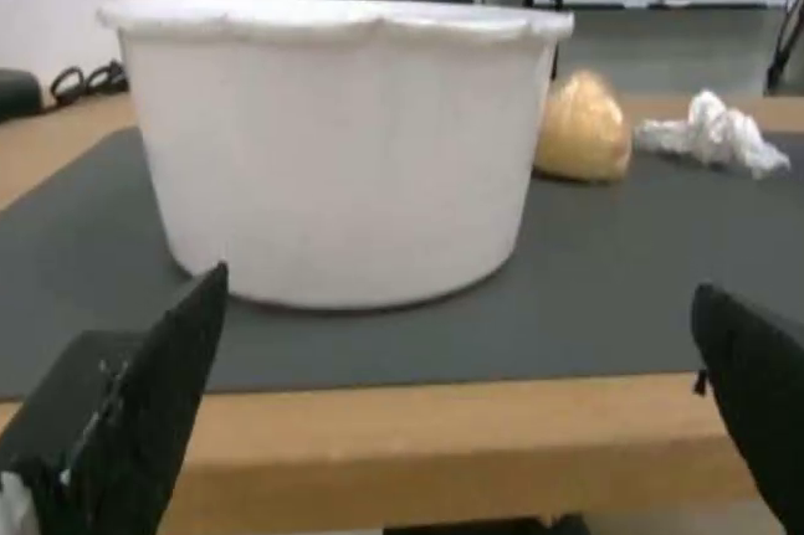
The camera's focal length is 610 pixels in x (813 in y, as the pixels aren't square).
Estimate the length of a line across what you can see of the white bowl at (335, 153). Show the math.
Real size ~ 17.5 cm
Opposite edges: (144, 146), (531, 162)
Size in pixels = sqrt((531 - 144)**2 + (162 - 146)**2) = 387 px
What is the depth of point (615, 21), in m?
2.958
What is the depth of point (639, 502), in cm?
22.3
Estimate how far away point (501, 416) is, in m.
0.215
